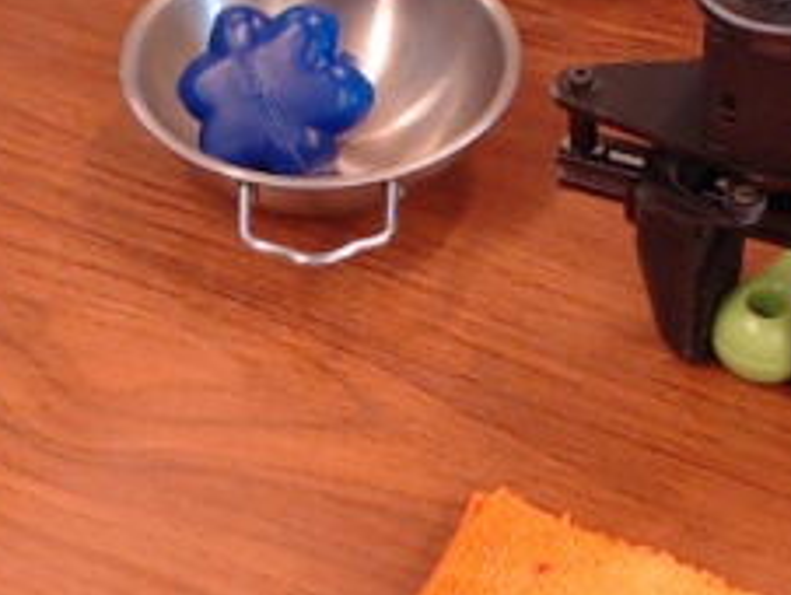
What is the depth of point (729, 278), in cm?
49.2
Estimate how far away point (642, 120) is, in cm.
44.8
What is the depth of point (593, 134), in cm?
46.5
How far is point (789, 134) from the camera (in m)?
0.42
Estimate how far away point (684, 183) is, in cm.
45.5
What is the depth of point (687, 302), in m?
0.47
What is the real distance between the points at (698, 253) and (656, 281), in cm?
1.4
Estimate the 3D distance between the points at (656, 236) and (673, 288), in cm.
1.6
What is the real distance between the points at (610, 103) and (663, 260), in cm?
3.7
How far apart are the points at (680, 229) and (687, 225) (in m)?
0.002
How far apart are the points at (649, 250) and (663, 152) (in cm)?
2.2
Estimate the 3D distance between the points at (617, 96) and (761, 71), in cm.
4.4
